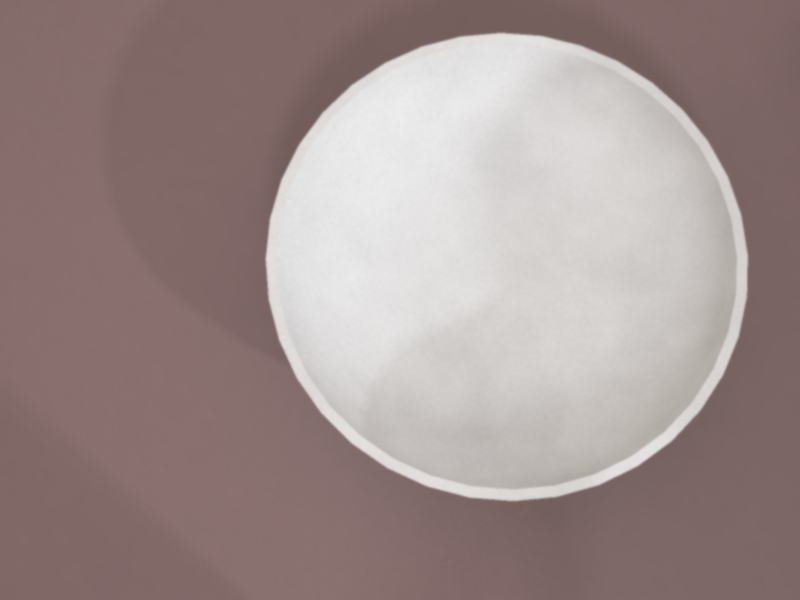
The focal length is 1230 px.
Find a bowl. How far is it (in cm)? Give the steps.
Position in the image: (507, 267)
Opposite edges: (268, 288), (745, 245)
Size in the image = sqrt((745 - 268)^2 + (288 - 245)^2) = 479 px
Actual size ≈ 13.7 cm
Depth = focal length * actual size / size in the image = 1230 * 13.7 / 479 = 35.2 cm
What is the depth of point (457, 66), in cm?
37.5
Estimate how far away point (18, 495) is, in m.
0.373
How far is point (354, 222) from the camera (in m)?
0.382
